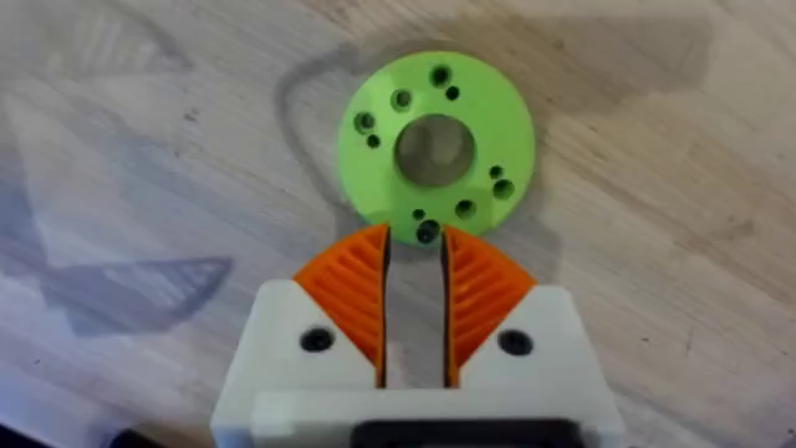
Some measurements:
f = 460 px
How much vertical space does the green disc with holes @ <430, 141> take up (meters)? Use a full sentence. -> In this pose, the height of the green disc with holes @ <430, 141> is 0.020 m.
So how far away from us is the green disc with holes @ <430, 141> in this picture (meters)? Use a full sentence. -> The photo places the green disc with holes @ <430, 141> at a depth of 0.220 m.
